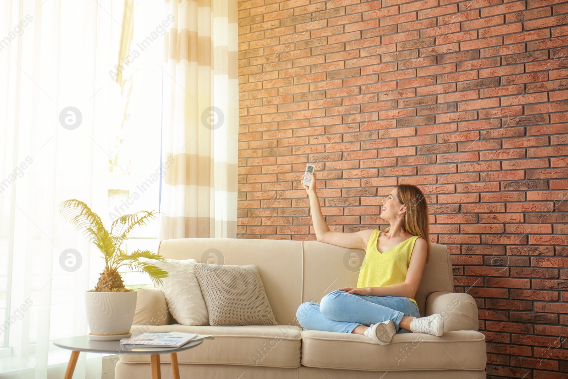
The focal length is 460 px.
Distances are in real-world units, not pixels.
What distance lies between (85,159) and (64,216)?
1.11ft

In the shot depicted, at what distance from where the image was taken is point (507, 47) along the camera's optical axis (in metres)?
2.74

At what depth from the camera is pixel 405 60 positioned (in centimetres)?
302

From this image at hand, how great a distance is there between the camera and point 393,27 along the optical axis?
10.1 ft

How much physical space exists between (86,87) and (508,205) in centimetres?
252

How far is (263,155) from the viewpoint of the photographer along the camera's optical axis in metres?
3.52

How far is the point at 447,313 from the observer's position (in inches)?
84.4

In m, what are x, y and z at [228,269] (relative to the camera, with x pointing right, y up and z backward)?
(-0.31, -0.45, -2.55)

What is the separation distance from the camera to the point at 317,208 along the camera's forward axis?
9.28 ft

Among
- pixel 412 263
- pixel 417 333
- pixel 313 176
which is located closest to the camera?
pixel 417 333

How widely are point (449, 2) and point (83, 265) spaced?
8.92ft

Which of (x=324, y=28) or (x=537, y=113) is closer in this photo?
(x=537, y=113)

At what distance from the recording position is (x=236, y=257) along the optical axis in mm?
2707

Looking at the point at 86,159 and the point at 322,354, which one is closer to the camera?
the point at 322,354

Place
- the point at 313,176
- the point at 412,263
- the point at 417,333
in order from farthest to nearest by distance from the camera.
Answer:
the point at 313,176 → the point at 412,263 → the point at 417,333

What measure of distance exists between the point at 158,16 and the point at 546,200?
2812 mm

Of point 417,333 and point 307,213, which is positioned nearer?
point 417,333

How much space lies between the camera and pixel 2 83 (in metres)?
2.18

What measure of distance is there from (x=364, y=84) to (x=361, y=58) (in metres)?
0.19

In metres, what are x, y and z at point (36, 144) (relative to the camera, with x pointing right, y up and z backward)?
(-1.24, 0.23, -2.29)

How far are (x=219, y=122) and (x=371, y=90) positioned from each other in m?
1.16

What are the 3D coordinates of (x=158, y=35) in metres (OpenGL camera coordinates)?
(-0.90, 1.09, -3.25)

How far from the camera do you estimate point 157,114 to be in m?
3.28
